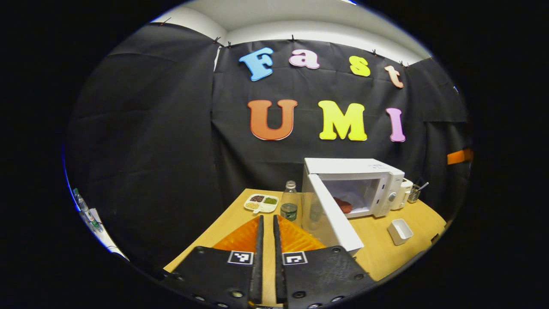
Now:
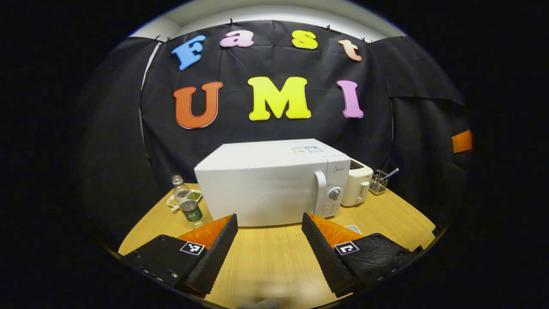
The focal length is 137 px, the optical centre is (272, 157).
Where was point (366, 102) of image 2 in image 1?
[407, 127]
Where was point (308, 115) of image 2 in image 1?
[365, 138]
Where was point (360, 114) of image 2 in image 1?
[402, 138]
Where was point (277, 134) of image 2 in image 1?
[340, 152]
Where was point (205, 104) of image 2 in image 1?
[281, 119]
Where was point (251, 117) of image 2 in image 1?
[321, 136]
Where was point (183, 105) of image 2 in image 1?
[259, 117]
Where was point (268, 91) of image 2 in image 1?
[335, 115]
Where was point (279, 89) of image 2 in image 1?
[344, 114]
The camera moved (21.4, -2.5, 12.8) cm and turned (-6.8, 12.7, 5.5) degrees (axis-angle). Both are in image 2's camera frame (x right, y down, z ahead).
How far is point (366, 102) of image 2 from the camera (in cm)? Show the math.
Same point in image 1: (407, 127)
Lens distortion: too large to triangulate
Estimated depth ≈ 69.5 cm
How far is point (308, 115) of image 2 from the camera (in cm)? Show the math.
Same point in image 1: (365, 138)
Lens distortion: too large to triangulate
Estimated depth ≈ 71.9 cm
